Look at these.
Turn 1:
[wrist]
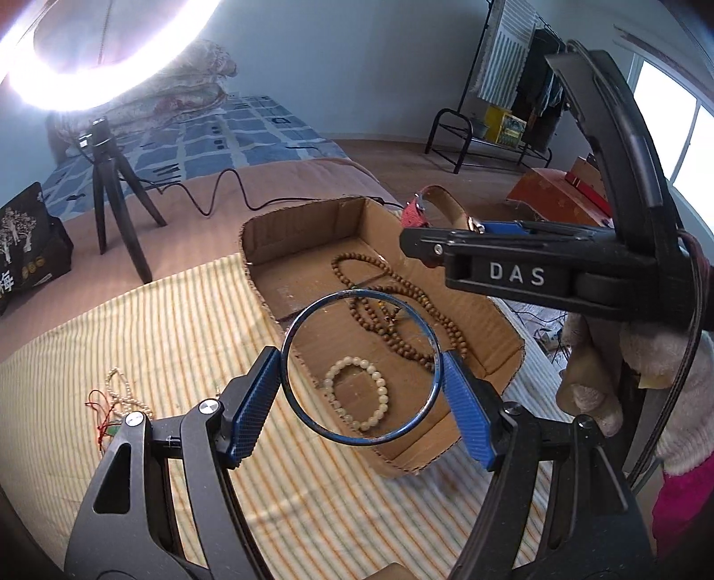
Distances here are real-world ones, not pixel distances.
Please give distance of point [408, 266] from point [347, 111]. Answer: Approximately 1634 millimetres
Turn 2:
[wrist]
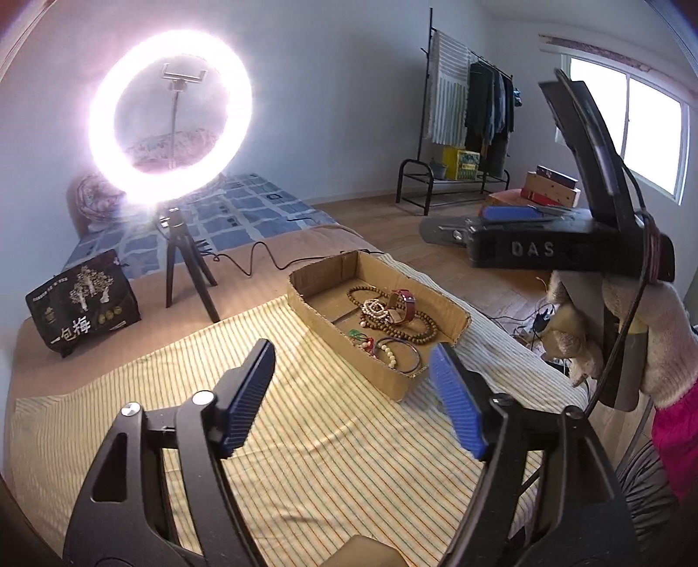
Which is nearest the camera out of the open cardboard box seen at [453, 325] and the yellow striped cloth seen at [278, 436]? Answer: The yellow striped cloth
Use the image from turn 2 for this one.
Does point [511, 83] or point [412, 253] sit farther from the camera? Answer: Point [511, 83]
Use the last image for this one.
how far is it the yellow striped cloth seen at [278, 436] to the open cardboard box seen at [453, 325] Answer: Approximately 306 millimetres
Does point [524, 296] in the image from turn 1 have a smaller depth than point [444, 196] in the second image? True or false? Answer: True
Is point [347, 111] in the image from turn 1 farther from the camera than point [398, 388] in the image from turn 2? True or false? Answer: True
